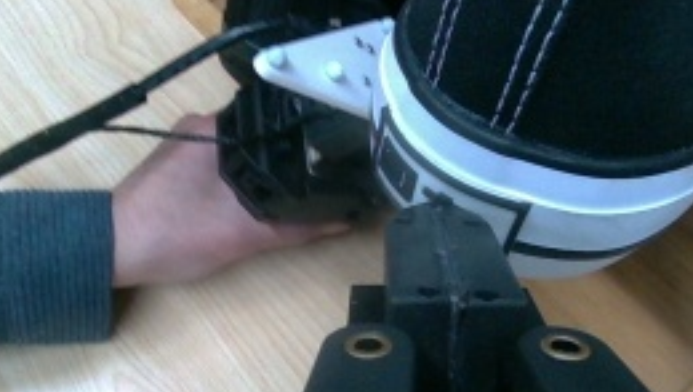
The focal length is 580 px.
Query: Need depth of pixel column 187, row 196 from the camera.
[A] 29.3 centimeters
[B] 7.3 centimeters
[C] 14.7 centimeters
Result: [A]
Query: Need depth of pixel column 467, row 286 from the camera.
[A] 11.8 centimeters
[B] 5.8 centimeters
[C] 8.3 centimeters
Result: [C]
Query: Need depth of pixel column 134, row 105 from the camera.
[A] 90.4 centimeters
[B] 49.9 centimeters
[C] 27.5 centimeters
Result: [C]
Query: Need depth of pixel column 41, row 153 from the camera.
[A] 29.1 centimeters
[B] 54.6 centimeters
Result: [A]
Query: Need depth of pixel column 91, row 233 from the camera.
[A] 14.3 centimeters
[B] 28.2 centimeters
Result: [B]
